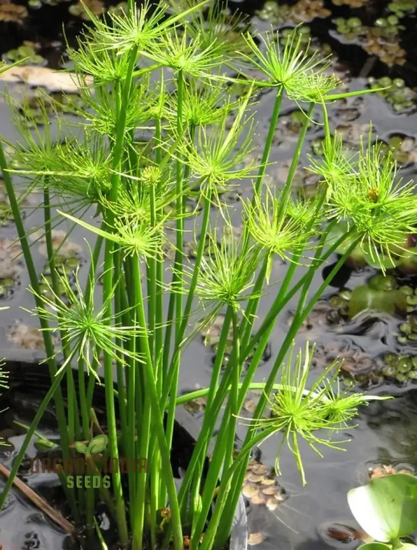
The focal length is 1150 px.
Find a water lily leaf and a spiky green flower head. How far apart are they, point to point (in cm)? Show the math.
Water lily leaf: pixel (377, 301), depth: about 140.8 cm
Spiky green flower head: pixel (309, 408), depth: about 90.9 cm
Gap in the image plane: about 14.7 cm
Depth gap = 140.8 - 90.9 = 49.9 cm
Total distance = sqrt(gap in the image plane^2 + depth gap^2) = sqrt(14.7^2 + 49.9^2) = 52.0 cm
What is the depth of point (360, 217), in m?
0.878
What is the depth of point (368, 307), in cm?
140.6
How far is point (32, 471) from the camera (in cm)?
112.4
